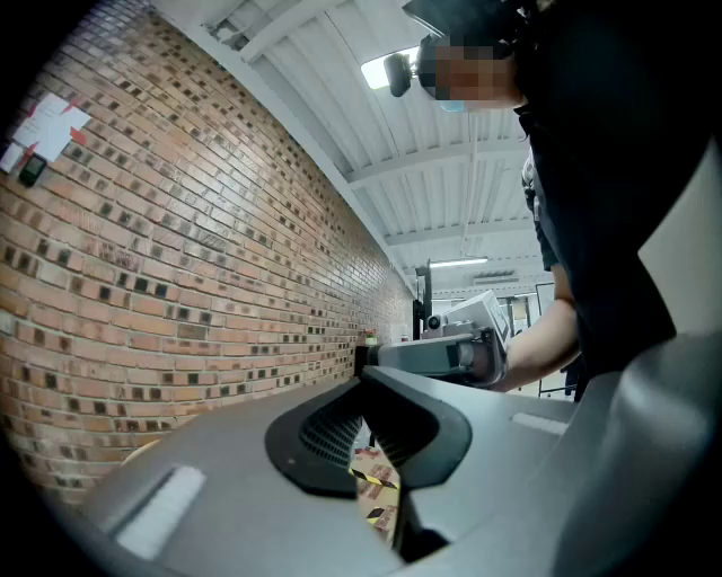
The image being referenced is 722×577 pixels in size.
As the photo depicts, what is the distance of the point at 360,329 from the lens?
177.7cm

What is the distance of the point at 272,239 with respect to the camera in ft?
2.827

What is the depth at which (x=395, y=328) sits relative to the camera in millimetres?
2639

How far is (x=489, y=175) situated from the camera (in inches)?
62.35

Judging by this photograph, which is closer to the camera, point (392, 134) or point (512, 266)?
point (392, 134)

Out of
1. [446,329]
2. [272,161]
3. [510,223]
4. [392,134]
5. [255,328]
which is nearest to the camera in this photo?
[446,329]

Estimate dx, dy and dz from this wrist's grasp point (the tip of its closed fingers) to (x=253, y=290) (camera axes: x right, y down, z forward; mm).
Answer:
(-532, -30, 634)

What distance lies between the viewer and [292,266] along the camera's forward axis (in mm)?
994

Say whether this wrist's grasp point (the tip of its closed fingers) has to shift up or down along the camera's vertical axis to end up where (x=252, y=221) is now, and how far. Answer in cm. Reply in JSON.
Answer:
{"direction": "up", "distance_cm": 37.7}

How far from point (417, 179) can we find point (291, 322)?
2.067 metres

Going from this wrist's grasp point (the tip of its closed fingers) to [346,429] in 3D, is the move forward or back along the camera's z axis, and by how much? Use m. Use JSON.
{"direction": "back", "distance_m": 0.024}

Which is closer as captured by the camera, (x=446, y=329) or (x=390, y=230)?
(x=446, y=329)

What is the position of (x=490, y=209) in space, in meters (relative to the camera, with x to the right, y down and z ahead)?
(1.976, -1.179, 2.129)

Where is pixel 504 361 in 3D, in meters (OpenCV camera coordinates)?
(0.155, 0.082, 0.143)

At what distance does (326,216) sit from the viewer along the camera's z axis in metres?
1.358

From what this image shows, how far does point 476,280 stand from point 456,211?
6.978ft

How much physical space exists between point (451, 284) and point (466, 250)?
35.47 inches

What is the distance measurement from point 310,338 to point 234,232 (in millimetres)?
777

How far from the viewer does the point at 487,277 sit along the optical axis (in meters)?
3.561

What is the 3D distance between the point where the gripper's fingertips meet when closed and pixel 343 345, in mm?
1435

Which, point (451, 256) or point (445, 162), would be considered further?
point (451, 256)

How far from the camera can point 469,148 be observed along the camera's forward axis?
1.246 meters

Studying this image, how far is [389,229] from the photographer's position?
287.1cm

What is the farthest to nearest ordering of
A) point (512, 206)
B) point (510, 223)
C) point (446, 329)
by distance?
point (510, 223)
point (512, 206)
point (446, 329)

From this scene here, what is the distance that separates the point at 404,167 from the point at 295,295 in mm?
1632

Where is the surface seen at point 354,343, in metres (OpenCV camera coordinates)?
(-0.068, 0.576, 1.642)

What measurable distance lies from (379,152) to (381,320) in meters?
2.119
